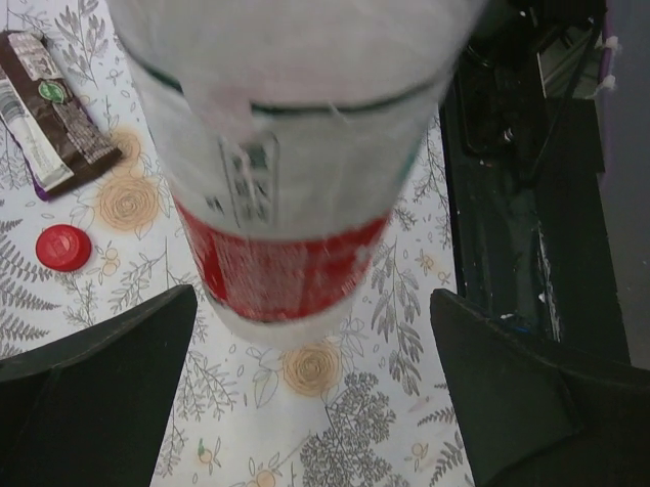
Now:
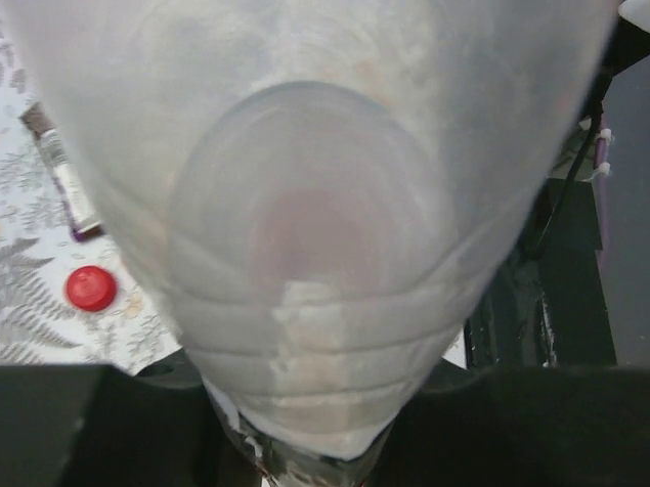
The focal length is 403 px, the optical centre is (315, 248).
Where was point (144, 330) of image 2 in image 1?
[124, 286]
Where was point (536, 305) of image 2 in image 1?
[532, 235]
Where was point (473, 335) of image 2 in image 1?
[465, 270]
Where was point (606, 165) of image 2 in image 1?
[611, 78]
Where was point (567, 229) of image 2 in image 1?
[566, 153]
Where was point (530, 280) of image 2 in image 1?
[526, 210]
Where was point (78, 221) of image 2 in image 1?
[40, 179]
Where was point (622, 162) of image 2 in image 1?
[628, 77]
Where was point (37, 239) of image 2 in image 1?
[3, 201]
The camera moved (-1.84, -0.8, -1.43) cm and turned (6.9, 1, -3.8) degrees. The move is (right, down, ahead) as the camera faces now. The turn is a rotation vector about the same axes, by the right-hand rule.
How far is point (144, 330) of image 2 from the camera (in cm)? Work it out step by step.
In image 1: (124, 286)
Lens distortion: small
Corrected for the turn = (124, 286) rotated by (-6.9, -1, 3.8) degrees = (108, 323)
Shift in x = 108 - 144 = -36 px
Pixels from centre = 108 - 315 = -207 px
Depth = (focal length · move right - pixels from centre · move ahead) / shift = (403 · (-1.84) - (-207) · (-1.43)) / (-36) = (-741.52 - 296.01) / (-36) = -1037.53 / (-36) = 28.8 cm
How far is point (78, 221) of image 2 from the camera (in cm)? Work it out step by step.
In image 1: (40, 179)
Lens distortion: small
Corrected for the turn = (40, 179) rotated by (-6.9, -1, 3.8) degrees = (38, 209)
Shift in x = 38 - 78 = -40 px
Pixels from centre = 38 - 315 = -277 px
Depth = (focal length · move right - pixels from centre · move ahead) / shift = (403 · (-1.84) - (-277) · (-1.43)) / (-40) = (-741.52 - 396.11) / (-40) = -1137.63 / (-40) = 28.4 cm
